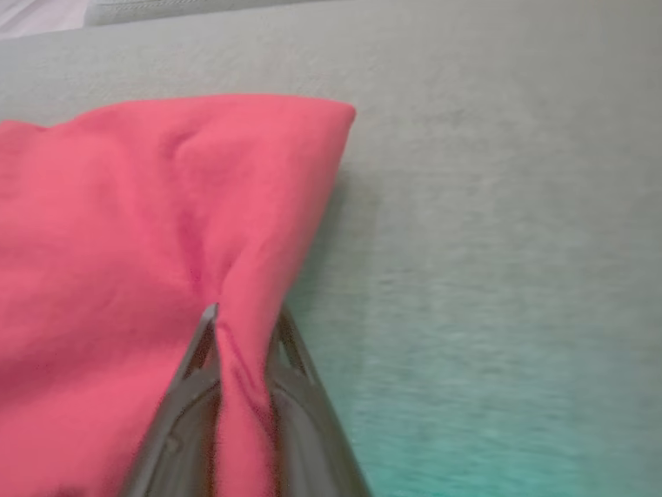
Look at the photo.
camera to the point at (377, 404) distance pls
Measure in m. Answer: 0.099 m.
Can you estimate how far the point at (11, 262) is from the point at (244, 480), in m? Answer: 0.084 m.
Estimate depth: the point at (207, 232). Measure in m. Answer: 0.108 m.
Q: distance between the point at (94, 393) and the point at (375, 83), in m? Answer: 0.159 m.
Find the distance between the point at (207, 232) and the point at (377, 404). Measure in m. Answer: 0.058 m.
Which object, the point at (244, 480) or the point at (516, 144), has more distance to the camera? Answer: The point at (516, 144).
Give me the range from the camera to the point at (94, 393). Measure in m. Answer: 0.085 m.
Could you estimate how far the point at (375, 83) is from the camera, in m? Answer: 0.188 m.
